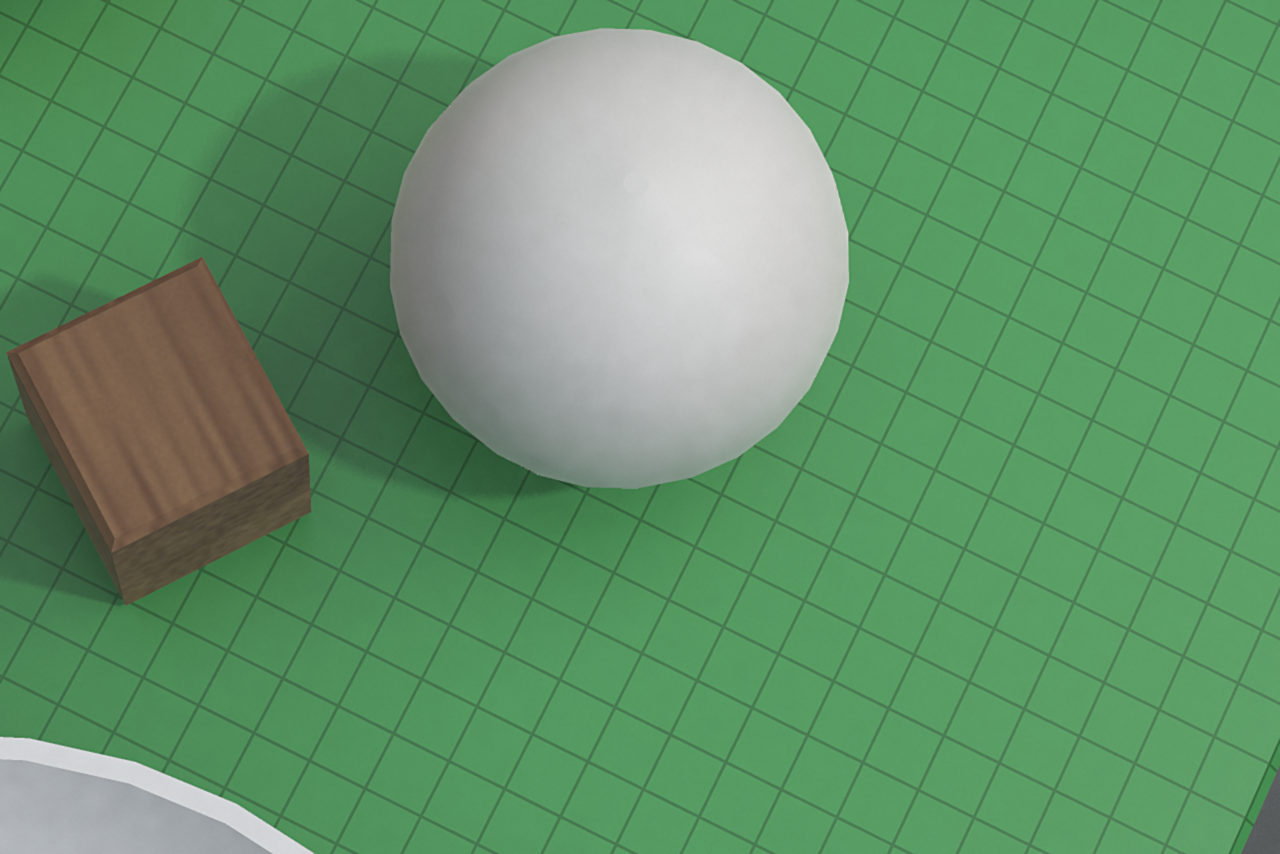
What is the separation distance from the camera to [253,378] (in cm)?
51.4

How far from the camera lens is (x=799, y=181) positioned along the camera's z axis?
50.7 centimetres

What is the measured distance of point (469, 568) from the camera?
1.792 ft

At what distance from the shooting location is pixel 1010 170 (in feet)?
1.871

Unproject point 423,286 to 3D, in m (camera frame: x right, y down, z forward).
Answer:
(-0.030, -0.020, 0.507)

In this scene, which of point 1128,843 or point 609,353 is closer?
point 609,353

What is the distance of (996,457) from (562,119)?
100 millimetres

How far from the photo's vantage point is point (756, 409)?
0.510 m

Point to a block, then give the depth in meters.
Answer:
[163,430], 0.511 meters

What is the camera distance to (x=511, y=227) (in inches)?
19.53

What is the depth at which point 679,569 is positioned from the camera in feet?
1.800

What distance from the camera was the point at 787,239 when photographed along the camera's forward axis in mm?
502

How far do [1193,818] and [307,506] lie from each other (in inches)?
5.55

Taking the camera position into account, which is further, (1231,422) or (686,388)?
(1231,422)

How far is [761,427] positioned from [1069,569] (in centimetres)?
6.5

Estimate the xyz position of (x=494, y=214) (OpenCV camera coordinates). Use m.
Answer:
(-0.020, -0.029, 0.498)

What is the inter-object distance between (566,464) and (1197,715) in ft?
0.356
